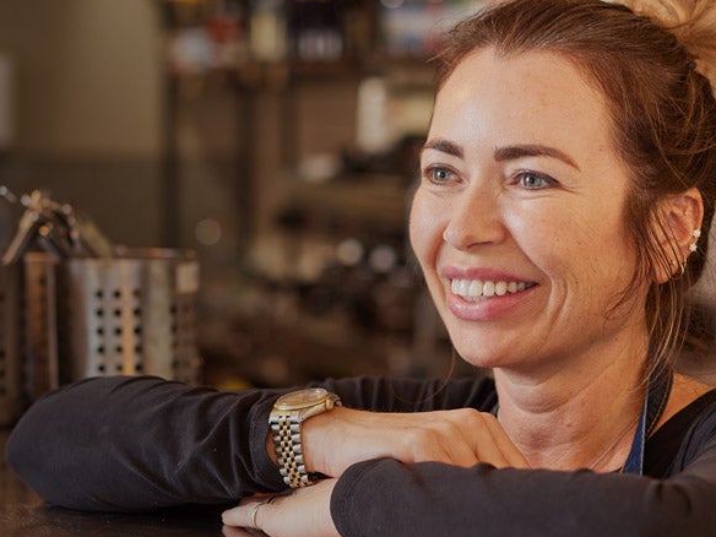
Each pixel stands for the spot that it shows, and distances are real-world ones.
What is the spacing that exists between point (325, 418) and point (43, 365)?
2.26 feet

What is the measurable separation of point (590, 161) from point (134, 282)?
68 cm

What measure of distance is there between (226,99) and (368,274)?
2.60 m

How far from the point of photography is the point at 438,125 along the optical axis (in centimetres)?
143

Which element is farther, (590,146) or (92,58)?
(92,58)

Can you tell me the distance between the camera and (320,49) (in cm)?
584

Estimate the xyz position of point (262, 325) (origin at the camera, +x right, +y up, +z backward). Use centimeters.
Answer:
(-39, -23, -627)

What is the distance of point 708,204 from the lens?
5.02 feet

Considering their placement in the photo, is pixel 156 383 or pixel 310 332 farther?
pixel 310 332

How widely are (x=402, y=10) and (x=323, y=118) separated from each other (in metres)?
1.86

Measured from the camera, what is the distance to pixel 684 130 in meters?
1.46

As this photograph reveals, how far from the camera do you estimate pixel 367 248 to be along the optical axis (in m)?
5.48

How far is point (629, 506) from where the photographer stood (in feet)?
3.43

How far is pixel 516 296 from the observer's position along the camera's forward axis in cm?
137

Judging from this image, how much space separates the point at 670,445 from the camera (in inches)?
56.0

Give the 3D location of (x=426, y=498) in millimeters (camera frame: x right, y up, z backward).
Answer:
(50, -167, -1120)

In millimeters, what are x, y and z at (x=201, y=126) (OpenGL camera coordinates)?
(-794, 720, -7829)

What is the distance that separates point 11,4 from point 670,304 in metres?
6.35

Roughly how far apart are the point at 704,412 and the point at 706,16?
0.40 m

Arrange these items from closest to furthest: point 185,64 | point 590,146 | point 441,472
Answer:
1. point 441,472
2. point 590,146
3. point 185,64

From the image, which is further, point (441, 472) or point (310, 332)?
point (310, 332)

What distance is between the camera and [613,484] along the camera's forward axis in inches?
42.3

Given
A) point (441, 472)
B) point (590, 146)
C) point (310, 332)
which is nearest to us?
point (441, 472)
